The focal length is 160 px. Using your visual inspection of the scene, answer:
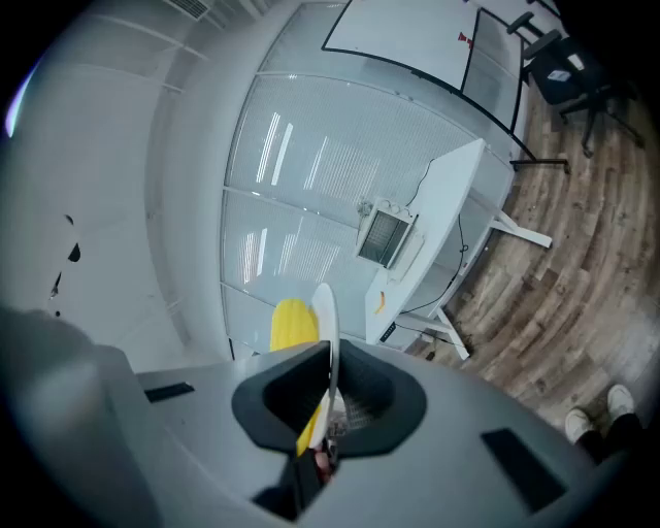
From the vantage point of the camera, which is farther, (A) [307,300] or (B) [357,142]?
(A) [307,300]

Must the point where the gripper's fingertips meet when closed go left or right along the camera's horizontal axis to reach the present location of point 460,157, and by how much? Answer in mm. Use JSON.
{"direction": "right", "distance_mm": 602}

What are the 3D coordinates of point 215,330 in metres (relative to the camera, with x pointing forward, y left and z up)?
(2.277, 2.076, -1.181)

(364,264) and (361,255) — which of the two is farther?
(364,264)

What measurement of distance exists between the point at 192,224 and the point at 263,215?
106.1cm

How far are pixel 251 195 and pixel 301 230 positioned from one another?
57.4 cm

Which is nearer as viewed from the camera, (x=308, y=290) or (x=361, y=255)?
(x=361, y=255)

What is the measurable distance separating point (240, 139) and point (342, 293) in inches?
67.91

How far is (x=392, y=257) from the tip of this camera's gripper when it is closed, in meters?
0.96

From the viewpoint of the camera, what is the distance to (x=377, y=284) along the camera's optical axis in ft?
3.88

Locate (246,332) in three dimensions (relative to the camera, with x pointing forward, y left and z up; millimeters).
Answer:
(2069, 1270, -1028)

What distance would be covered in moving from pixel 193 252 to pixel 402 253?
2.35 meters

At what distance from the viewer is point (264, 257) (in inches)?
57.98

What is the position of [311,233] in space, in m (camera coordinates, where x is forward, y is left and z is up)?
(1.295, 0.164, 0.262)

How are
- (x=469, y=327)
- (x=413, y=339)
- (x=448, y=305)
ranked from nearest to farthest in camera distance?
(x=469, y=327), (x=448, y=305), (x=413, y=339)

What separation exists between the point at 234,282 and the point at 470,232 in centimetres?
247.2

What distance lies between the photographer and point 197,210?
1.38 metres

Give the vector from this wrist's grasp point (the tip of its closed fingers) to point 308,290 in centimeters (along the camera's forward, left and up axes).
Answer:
(142.4, 21.7, -20.6)

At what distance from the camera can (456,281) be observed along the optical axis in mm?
1217

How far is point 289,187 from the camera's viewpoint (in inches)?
46.18

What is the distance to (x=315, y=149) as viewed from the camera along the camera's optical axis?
1021mm

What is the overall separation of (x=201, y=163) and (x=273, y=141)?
34.34 inches

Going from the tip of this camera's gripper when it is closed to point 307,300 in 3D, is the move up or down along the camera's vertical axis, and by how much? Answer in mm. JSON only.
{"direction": "down", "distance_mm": 324}

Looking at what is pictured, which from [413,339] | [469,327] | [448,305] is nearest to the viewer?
[469,327]

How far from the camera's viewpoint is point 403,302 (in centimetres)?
69.1

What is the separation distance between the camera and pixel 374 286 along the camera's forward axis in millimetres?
1242

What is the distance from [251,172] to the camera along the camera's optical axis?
1.17 meters
